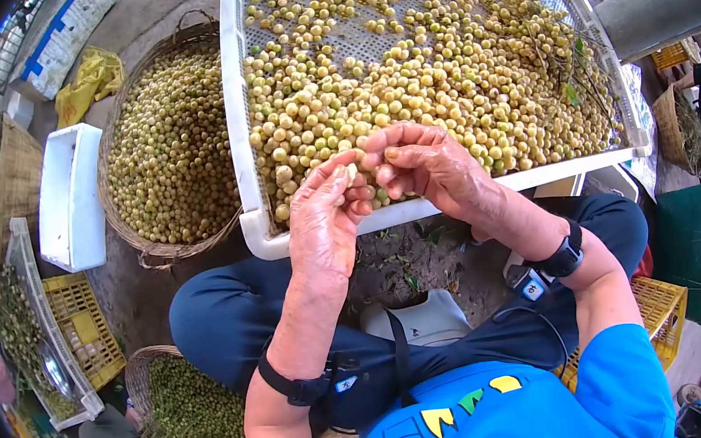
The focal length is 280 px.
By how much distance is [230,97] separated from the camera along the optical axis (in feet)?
1.08

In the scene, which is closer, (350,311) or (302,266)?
(302,266)

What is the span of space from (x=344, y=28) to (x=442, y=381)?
1.752 feet

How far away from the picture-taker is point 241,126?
13.00 inches

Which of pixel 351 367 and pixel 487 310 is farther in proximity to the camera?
pixel 487 310

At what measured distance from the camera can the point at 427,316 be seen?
1.838ft

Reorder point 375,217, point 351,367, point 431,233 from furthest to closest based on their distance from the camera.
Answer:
point 431,233 → point 375,217 → point 351,367

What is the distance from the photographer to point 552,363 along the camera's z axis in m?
0.31

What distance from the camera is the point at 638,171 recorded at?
0.73m

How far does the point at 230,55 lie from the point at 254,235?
0.26 meters

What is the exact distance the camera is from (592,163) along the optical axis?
1.181 ft

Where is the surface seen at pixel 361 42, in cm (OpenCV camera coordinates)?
(1.0, -27.5, 36.9)

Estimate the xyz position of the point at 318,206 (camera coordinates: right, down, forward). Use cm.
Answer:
(-2.7, -1.1, 23.4)

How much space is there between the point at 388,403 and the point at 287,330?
19.0 cm

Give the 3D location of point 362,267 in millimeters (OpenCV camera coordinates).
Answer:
(31, 125, 705)

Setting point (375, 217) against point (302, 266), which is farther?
point (375, 217)

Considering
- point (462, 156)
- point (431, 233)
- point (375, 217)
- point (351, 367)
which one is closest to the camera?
point (462, 156)

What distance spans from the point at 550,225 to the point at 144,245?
72.4 centimetres

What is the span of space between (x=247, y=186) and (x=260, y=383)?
0.23m

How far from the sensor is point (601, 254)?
211 millimetres

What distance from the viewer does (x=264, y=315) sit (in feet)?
0.93

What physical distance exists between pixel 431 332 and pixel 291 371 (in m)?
0.35

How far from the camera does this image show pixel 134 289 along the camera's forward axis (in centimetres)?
70.0
